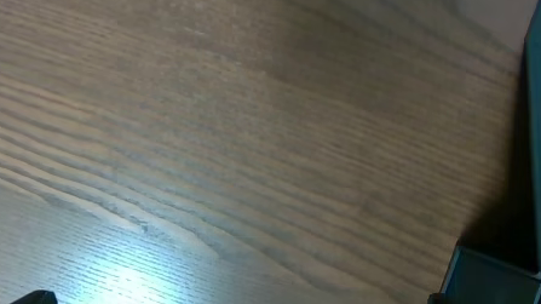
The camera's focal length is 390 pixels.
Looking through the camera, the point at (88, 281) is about 28 cm away.
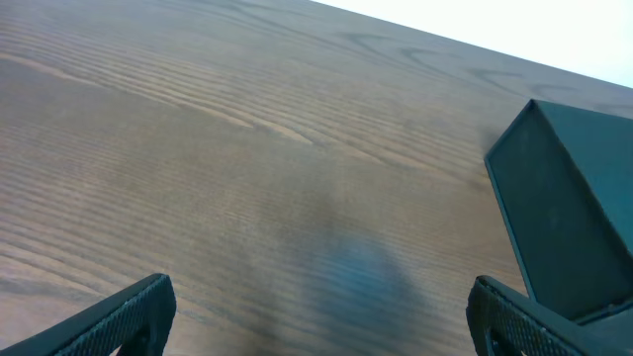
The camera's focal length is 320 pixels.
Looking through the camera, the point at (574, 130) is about 26 cm away.
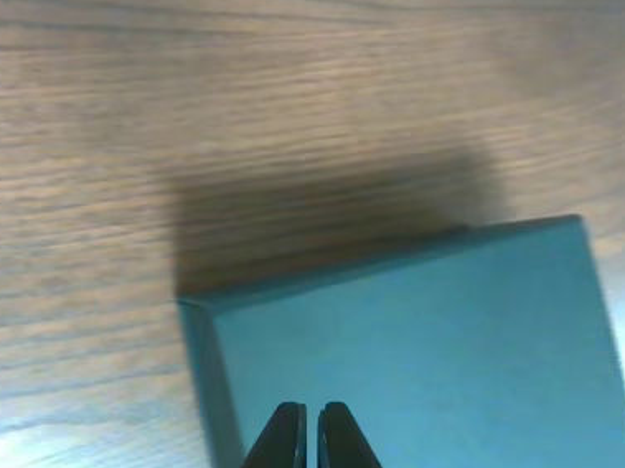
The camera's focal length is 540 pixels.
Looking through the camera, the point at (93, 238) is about 26 cm away.
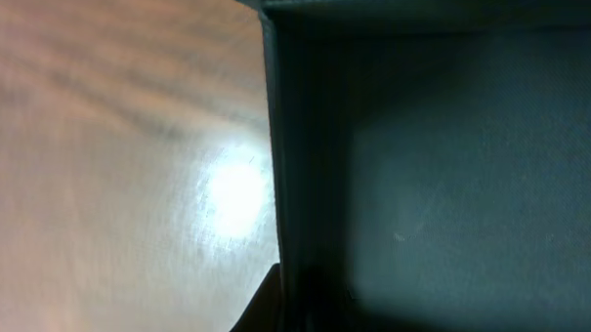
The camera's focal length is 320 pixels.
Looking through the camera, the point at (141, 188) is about 16 cm away.
